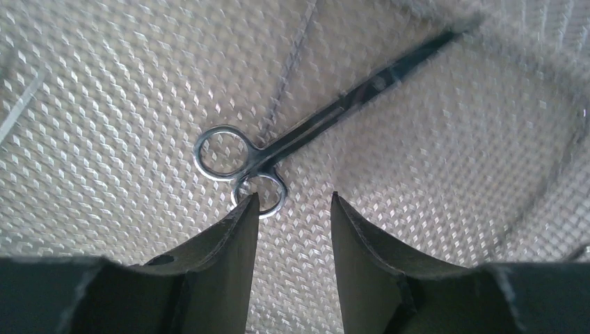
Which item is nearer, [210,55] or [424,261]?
[424,261]

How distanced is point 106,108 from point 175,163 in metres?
0.039

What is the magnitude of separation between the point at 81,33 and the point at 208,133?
65 mm

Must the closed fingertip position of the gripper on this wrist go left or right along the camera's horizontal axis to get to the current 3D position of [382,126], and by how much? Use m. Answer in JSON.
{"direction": "right", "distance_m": 0.043}

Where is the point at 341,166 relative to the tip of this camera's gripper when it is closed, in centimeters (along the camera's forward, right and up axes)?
(0.3, 2.4, 1.7)

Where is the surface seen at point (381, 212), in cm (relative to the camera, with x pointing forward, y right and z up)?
(16.4, 4.6, -2.5)

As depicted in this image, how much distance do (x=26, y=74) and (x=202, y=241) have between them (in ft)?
0.379

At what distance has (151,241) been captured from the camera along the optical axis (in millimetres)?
165

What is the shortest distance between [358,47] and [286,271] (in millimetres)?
127

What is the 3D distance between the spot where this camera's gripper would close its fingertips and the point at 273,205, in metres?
0.015

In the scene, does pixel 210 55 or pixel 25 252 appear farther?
pixel 25 252

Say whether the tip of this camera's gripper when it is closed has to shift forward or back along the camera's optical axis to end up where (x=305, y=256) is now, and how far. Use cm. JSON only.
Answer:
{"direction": "forward", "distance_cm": 2.4}

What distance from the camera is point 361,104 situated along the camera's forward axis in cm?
14.0

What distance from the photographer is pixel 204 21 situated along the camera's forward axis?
12.4cm

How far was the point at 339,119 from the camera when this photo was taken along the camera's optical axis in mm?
142

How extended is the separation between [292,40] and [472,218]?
0.449 feet

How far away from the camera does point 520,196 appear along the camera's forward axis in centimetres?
16.4

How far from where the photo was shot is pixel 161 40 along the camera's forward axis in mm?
126

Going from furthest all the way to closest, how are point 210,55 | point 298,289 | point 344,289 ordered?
point 298,289 > point 210,55 > point 344,289

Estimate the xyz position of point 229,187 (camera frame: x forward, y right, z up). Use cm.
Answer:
(15.4, -3.5, -1.0)

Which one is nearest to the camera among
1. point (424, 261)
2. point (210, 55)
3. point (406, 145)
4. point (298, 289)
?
point (424, 261)

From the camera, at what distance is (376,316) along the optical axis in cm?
6.5

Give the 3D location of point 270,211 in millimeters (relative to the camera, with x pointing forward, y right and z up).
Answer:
(160, -15, -23)

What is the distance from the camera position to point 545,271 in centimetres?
3.3

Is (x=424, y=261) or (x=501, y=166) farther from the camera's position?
(x=501, y=166)

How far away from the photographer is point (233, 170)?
15.0cm

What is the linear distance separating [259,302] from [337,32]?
0.519ft
